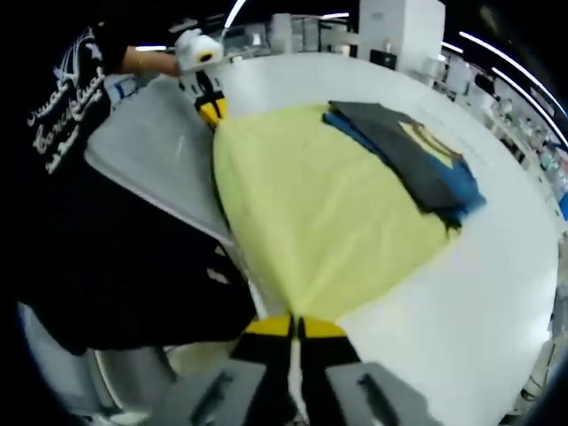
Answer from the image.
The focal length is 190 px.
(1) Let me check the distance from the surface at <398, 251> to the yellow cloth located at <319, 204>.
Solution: 90 mm.
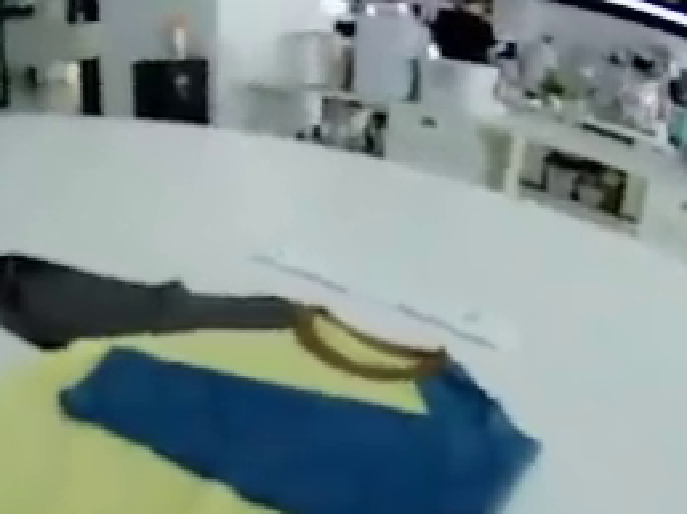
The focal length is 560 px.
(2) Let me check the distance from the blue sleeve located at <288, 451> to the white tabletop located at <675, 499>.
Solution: 297 mm.
